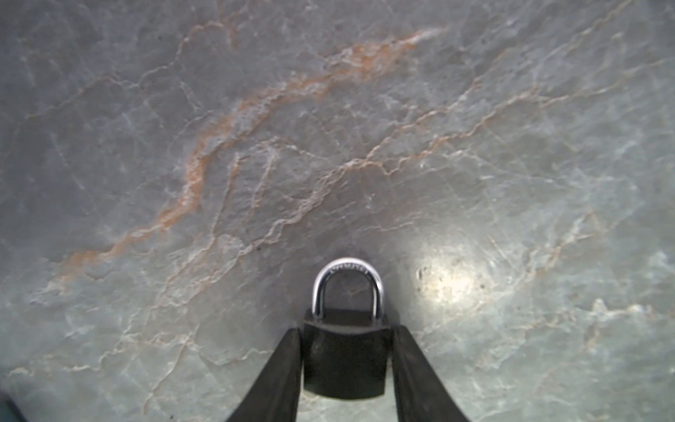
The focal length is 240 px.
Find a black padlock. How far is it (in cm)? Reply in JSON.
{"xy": [345, 336], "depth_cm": 8.4}
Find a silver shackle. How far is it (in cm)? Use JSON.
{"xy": [343, 264], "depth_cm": 9.1}
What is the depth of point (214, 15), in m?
0.081
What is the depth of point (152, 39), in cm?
8.3
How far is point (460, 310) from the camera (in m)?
0.094
